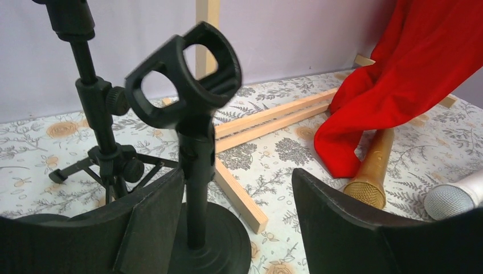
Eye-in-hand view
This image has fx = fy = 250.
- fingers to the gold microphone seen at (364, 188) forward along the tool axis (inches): 2
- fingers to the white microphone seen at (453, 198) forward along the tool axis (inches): 2
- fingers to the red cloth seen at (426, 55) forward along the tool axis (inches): 10
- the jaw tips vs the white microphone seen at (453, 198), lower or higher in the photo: higher
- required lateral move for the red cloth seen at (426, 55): right
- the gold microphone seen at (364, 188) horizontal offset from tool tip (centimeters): right 15
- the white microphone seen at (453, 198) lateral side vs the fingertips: right
